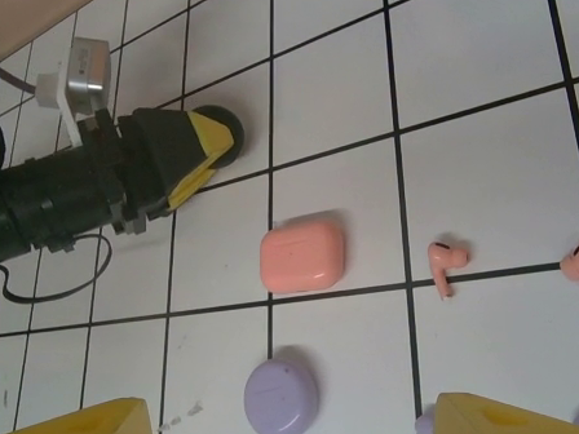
From the camera's point of view, is pixel (325, 394) more than 80 cm away? (yes/no)
No.
Is pixel (332, 392) more in the foreground than pixel (344, 85)? (yes/no)
Yes.
Of the two, pixel (211, 273) and pixel (478, 47), which one is farther back?
Pixel (211, 273).
Would you say pixel (145, 429) lies more than 5 cm from where the camera is? (yes/no)
Yes.
How much distance separates the camera from pixel (347, 119)? (in cm)
Around 35.9 cm.
Give an estimate of the distance between pixel (325, 394) and pixel (211, 273). (in cm)
Around 13.2 cm.
